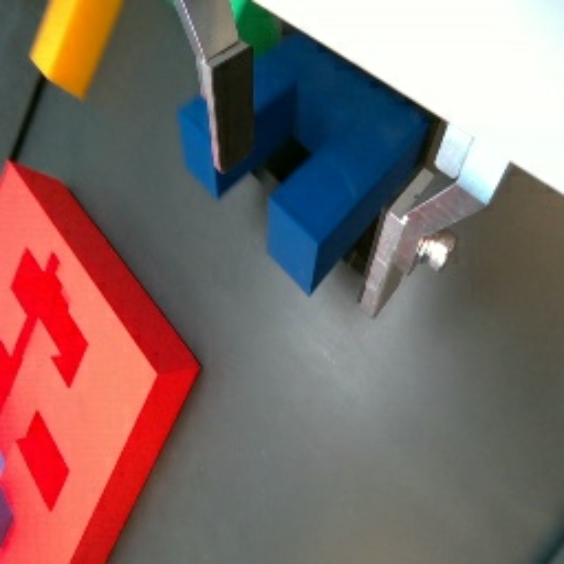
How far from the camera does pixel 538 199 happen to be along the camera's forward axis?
0.197 meters

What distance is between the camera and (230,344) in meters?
0.272

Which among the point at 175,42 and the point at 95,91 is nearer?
the point at 175,42

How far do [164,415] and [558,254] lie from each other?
0.890 feet

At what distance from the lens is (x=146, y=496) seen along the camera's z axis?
29.6cm

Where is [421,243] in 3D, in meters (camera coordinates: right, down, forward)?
(0.047, -0.010, 0.110)

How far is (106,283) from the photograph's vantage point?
0.274m

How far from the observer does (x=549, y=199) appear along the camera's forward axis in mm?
195

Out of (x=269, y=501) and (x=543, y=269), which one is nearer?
(x=543, y=269)

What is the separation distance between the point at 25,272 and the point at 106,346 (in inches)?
4.92

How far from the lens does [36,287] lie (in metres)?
0.324

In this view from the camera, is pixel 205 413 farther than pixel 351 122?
Yes

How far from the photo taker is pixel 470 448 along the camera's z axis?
0.664 ft

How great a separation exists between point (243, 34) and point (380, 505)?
26.0 centimetres

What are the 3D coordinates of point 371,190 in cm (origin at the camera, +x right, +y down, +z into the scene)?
(4.8, -3.5, 17.2)

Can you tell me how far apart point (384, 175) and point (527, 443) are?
0.139 meters

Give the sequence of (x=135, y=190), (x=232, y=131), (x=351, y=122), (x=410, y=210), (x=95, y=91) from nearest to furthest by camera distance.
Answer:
(x=410, y=210)
(x=232, y=131)
(x=351, y=122)
(x=135, y=190)
(x=95, y=91)

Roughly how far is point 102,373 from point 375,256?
0.217 metres

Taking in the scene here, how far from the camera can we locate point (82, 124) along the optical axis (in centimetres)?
36.1

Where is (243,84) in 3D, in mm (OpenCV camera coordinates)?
(-14, -67, 154)

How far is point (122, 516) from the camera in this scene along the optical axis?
11.42 inches

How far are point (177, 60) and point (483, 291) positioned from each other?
28.7cm

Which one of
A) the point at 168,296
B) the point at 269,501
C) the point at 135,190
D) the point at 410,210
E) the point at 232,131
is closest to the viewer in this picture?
the point at 410,210
